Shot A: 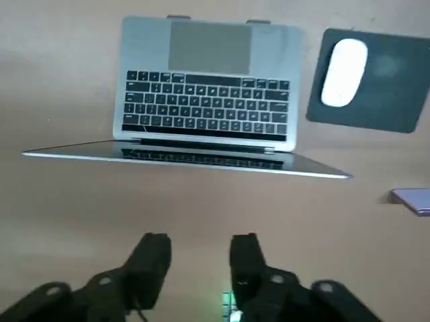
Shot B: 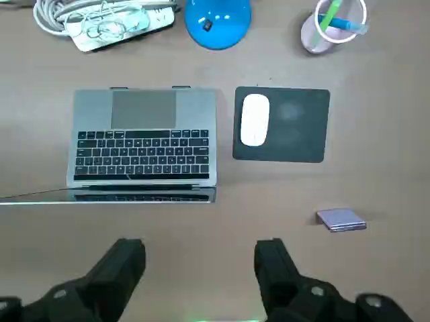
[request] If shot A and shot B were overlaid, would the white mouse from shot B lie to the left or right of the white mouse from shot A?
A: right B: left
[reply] B
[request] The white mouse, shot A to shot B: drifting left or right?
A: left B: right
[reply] A
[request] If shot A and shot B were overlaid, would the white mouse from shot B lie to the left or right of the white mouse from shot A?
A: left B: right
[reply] A
